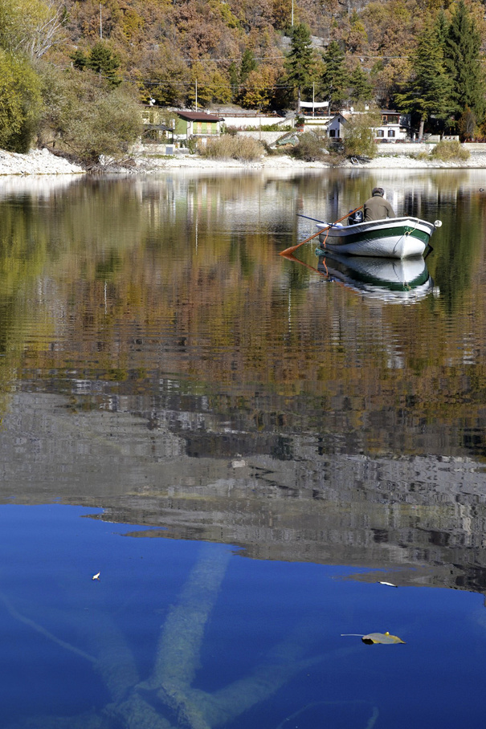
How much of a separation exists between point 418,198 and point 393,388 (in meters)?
39.5

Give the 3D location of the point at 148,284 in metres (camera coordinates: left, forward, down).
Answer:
(1.76, 16.58, -1.48)

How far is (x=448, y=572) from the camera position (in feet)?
15.6

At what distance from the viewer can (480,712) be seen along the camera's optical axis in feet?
11.5

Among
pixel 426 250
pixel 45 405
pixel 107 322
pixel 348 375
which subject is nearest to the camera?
pixel 45 405

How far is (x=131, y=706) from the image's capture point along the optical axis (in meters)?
3.56

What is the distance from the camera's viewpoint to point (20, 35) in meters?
56.8

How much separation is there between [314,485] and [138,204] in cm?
3409

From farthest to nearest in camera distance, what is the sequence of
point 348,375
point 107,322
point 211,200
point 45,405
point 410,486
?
1. point 211,200
2. point 107,322
3. point 348,375
4. point 45,405
5. point 410,486

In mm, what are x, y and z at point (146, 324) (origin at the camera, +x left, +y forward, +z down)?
(1366, 12656, -563)

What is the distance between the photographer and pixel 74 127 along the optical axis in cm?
6447

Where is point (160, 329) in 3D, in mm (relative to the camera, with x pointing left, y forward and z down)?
(1137, 12267, -479)

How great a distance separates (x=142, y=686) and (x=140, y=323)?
935cm

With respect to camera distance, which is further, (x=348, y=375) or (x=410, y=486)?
(x=348, y=375)

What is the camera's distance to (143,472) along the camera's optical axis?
20.7ft

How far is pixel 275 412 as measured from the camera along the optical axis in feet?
26.5

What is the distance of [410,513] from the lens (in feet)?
18.3

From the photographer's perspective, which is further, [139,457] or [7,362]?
[7,362]

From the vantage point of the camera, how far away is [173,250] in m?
22.5

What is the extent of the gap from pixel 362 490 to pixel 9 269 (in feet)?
45.7

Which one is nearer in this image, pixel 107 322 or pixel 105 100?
pixel 107 322

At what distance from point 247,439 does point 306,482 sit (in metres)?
1.12

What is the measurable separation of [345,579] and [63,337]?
7.67 meters
